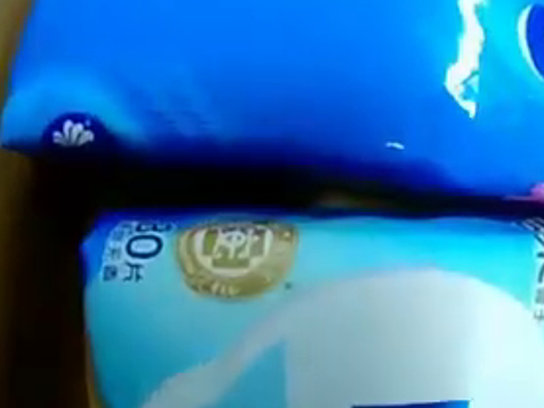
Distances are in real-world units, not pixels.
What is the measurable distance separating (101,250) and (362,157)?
4.7 cm

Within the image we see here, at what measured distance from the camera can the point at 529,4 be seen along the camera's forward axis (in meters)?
0.05

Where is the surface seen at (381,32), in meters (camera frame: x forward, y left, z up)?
(0.058, -0.016, 0.027)

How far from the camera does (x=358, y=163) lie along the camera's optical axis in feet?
0.20

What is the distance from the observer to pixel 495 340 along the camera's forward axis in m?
0.06

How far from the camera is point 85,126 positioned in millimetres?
66

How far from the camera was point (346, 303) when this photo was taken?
0.06m

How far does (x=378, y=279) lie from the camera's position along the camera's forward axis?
6.0cm

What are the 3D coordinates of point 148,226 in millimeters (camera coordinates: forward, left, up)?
(68, 21, -3)

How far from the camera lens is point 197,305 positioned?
62 millimetres

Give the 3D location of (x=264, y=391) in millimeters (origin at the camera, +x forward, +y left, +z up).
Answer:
(58, 2, -28)

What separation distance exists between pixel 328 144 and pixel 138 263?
1.41 inches

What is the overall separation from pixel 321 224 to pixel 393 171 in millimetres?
14

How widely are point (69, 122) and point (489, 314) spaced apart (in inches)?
3.06

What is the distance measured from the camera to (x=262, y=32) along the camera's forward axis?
0.06 m

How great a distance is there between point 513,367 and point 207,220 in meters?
0.06

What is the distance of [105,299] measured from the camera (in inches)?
2.56
